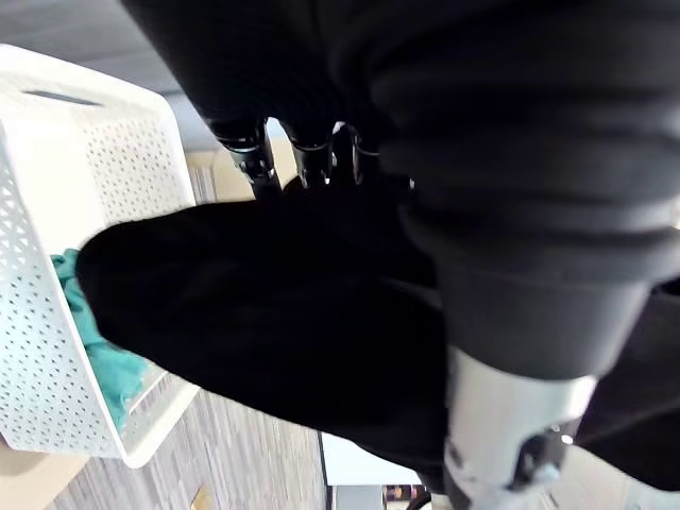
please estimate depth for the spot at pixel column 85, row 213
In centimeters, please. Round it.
40 cm.
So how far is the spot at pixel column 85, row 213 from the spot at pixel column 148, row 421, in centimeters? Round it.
26 cm.
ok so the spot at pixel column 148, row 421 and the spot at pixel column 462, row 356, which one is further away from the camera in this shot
The spot at pixel column 148, row 421.
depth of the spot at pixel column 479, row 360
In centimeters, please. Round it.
7 cm.
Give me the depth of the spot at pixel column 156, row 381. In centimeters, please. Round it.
41 cm.
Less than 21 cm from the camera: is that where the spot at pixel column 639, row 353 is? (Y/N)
Y.
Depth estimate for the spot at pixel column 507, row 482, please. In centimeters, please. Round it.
9 cm.
